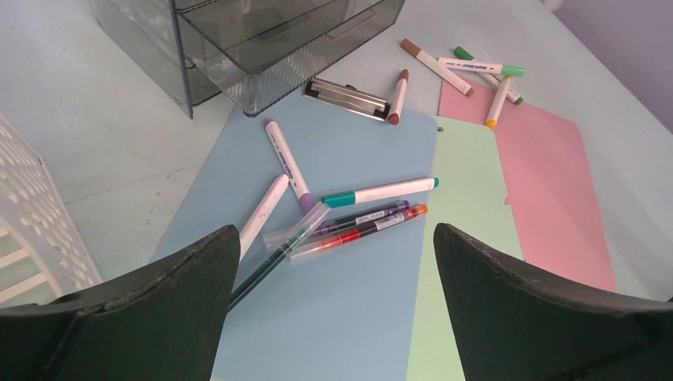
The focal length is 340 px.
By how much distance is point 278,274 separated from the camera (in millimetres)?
280

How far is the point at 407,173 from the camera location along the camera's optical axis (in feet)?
1.17

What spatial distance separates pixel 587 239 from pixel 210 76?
429 millimetres

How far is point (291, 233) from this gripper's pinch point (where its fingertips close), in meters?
0.14

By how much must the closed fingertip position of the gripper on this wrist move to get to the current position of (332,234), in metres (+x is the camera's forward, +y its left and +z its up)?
(0.151, 0.004, -0.020)

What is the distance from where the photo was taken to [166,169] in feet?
1.00

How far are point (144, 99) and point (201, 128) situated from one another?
0.207ft

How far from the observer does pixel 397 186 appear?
13.17 inches

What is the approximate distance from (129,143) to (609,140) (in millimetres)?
618

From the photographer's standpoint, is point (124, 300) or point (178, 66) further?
point (178, 66)

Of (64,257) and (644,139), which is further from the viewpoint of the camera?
(644,139)

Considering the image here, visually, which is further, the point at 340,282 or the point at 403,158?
the point at 403,158

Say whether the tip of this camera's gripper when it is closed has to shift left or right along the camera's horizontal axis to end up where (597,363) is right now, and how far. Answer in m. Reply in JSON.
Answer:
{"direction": "right", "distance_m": 0.046}

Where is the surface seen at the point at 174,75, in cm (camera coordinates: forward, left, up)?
(30.3, 14.6, 10.3)

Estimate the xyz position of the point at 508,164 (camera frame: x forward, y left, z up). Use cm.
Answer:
(40.8, -20.5, 3.2)

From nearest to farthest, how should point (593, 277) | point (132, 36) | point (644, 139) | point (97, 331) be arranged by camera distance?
point (97, 331), point (132, 36), point (593, 277), point (644, 139)

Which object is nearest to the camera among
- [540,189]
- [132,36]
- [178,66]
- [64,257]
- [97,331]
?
[97,331]

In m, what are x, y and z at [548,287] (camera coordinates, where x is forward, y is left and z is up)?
(0.079, -0.049, -0.022)

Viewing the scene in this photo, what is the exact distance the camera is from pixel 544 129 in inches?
18.33

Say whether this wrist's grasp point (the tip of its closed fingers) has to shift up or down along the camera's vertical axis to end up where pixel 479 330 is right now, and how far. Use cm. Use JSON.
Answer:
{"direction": "down", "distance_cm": 2.4}

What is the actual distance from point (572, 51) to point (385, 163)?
1.619ft

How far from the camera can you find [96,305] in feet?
0.22

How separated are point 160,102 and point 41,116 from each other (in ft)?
0.32

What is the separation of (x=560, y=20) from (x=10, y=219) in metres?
0.87

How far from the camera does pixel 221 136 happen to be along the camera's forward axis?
333mm

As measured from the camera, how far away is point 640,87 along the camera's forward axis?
59.7cm

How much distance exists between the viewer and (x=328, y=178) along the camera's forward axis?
0.34 metres
